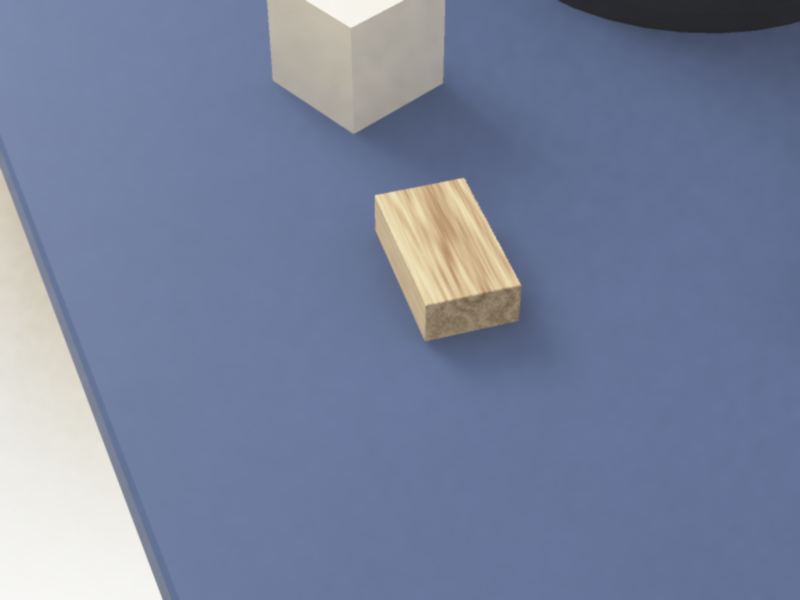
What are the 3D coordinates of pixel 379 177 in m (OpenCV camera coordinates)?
(-0.008, -0.049, 0.598)

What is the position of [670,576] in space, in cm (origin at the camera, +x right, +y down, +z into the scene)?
(8.3, 8.5, 45.9)

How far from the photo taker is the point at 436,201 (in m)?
0.56

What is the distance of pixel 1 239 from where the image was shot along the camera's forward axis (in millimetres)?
1934

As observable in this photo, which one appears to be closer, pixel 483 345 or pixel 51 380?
pixel 483 345

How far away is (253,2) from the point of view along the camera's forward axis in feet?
2.26

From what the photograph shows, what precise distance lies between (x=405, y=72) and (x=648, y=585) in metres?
0.26

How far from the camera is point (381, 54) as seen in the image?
604mm

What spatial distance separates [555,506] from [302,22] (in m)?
0.24

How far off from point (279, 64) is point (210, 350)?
6.28 inches

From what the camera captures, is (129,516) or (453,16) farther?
(129,516)

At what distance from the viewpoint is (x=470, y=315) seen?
52.9cm

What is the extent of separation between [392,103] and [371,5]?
0.05 meters

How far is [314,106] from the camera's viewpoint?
0.63 meters

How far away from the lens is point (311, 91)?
2.055 feet

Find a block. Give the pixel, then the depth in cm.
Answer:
(446, 259), 53.6 cm

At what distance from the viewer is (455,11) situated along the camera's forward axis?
684 millimetres

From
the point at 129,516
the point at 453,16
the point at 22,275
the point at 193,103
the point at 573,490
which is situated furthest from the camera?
the point at 22,275
